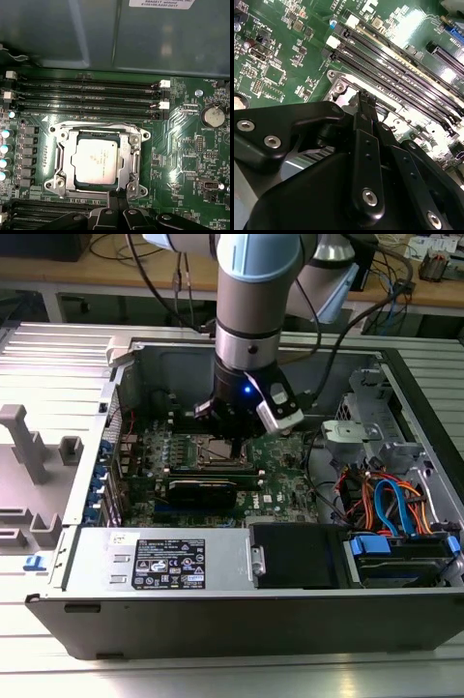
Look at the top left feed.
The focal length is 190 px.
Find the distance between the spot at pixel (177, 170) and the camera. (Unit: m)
0.193 m.
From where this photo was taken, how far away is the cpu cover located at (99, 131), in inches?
7.3 in.
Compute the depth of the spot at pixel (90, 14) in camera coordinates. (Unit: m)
0.105 m.
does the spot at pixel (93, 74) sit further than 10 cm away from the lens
Yes.
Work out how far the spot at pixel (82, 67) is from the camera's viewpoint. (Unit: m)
0.193 m.
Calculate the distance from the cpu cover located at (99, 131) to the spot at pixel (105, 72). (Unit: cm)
6.2 cm.
